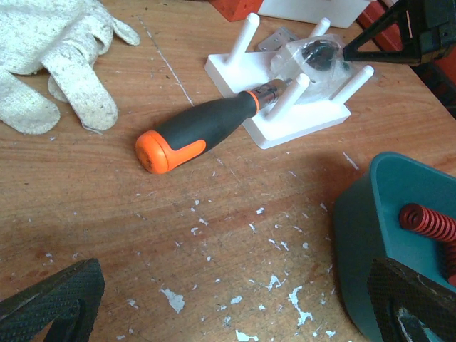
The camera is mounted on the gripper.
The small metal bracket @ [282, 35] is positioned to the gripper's right.
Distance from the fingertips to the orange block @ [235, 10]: 37.3 cm.
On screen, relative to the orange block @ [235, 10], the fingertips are lower.
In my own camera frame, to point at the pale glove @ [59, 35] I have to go up.
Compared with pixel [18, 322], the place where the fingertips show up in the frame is higher.
